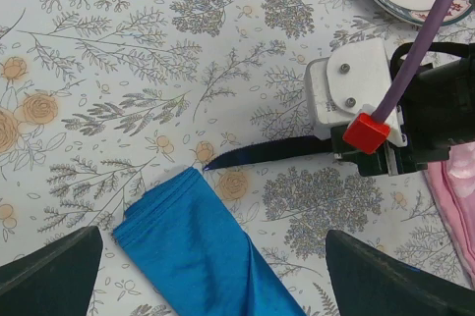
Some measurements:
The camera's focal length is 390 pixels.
Q1. Please tell me the depth of the knife as seen from the camera.
A1. 36.9cm

Q2. I need to line up with the knife. How far sideways?
A2. 7.6cm to the right

